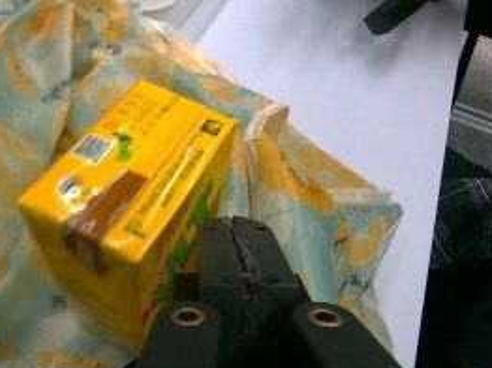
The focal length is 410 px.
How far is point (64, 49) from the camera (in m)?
0.22
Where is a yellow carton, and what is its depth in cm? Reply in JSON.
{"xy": [119, 203], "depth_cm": 11.6}
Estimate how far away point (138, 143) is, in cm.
12.9
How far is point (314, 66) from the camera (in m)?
0.32
